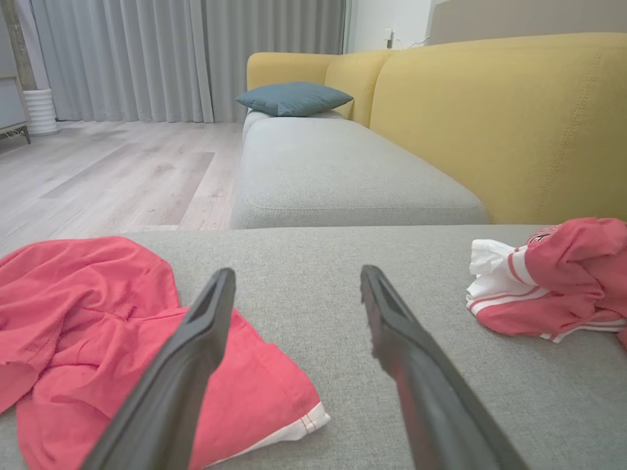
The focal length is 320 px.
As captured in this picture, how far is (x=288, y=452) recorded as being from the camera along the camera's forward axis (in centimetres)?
18.5

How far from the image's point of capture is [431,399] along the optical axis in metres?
0.061

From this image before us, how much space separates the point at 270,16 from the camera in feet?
10.405

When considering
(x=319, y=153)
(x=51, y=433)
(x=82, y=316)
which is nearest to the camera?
(x=51, y=433)

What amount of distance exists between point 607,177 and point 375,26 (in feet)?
7.573

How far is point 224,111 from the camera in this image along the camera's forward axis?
3476mm

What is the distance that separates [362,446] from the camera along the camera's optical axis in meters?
0.191

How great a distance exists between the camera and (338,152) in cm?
90.1

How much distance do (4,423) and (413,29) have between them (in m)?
2.224

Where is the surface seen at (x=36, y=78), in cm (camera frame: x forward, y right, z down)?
(285.7, -263.9, -151.1)

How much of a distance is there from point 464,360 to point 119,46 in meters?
3.981

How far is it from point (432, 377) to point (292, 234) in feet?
1.287

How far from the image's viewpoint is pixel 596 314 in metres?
0.265

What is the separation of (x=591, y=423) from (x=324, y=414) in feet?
0.605

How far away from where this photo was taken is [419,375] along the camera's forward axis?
0.219ft

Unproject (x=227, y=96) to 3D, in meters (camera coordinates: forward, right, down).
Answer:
(3.425, -0.923, -1.484)

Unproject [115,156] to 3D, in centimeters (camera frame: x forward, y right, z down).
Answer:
(208.2, -133.2, -52.9)

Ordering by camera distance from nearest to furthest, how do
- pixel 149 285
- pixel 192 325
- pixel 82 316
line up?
pixel 192 325
pixel 82 316
pixel 149 285

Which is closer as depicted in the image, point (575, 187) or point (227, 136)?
point (575, 187)

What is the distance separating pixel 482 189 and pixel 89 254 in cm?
81.1

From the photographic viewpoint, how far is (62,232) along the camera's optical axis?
44.51 inches

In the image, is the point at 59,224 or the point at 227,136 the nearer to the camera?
the point at 59,224

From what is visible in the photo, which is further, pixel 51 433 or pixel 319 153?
pixel 319 153
